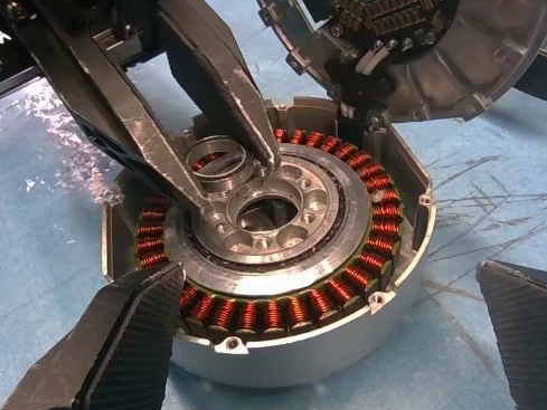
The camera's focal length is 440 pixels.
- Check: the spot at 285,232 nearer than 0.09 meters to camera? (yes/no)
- no
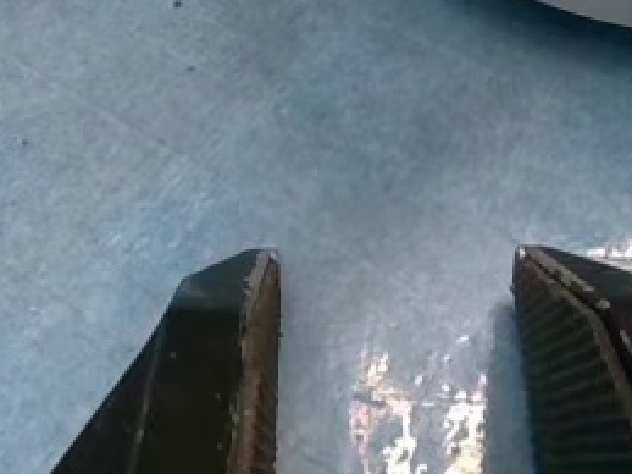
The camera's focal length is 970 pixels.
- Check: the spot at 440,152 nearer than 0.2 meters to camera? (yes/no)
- yes
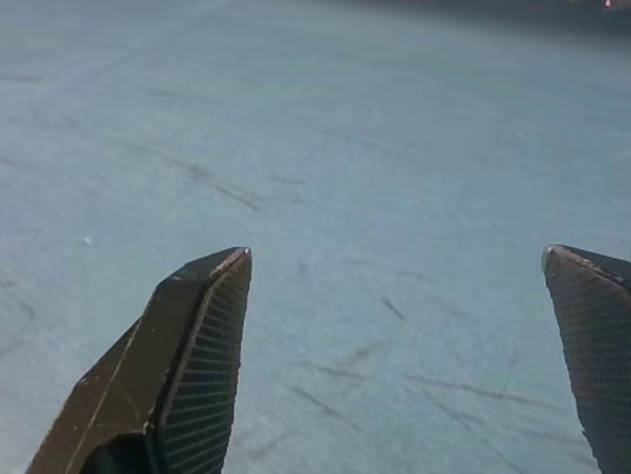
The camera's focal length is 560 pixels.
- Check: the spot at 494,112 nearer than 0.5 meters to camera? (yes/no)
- yes
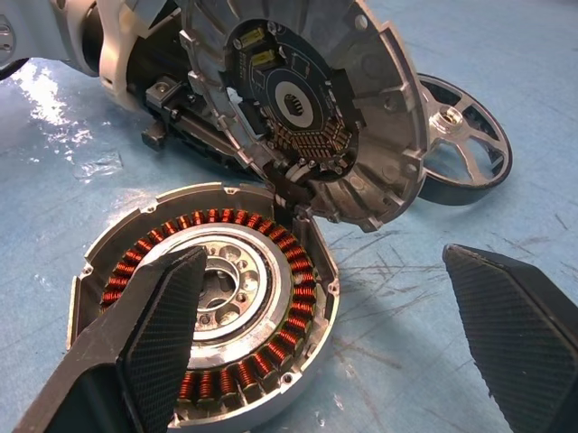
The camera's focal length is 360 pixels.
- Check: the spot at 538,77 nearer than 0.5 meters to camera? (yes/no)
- yes
